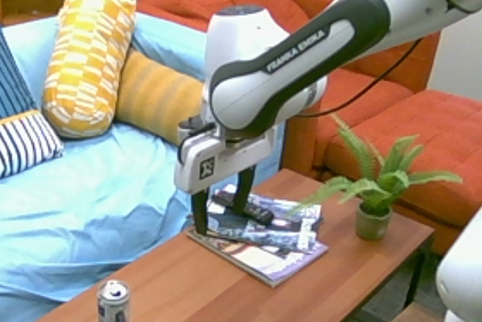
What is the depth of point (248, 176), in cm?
111.3
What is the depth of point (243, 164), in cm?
107.4
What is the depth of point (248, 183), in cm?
112.2
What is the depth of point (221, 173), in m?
1.043
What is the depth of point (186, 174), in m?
0.995
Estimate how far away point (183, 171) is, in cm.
99.8
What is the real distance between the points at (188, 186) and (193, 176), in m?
0.017
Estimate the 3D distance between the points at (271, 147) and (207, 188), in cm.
14.0
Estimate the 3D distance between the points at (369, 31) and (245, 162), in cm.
37.2
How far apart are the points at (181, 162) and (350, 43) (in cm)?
32.1
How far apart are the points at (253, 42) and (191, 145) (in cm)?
16.6
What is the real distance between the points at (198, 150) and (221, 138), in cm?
4.8
